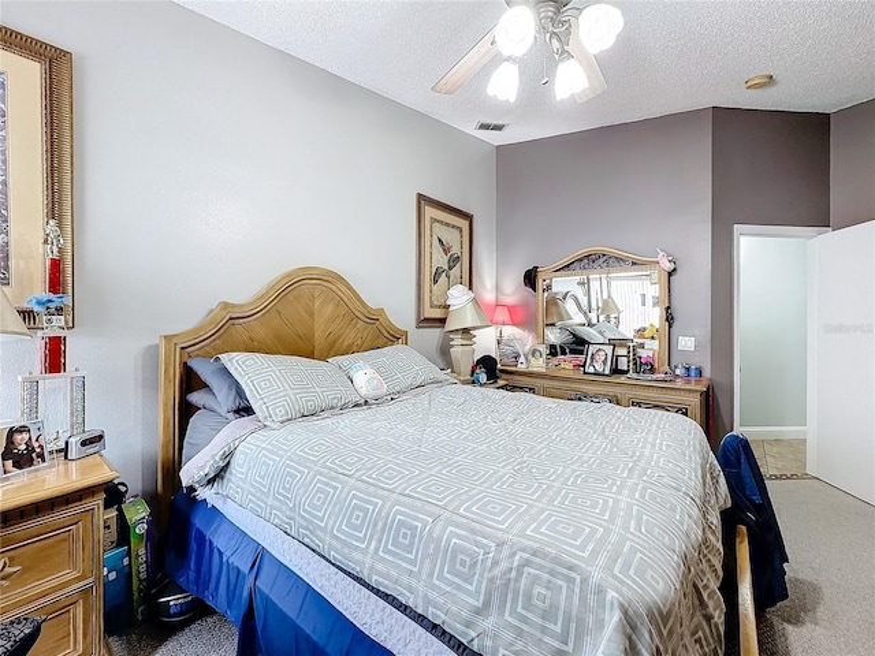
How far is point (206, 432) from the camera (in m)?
2.010
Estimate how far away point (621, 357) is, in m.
3.701
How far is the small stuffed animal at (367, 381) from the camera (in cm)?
242.2
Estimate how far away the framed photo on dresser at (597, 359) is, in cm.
366.4
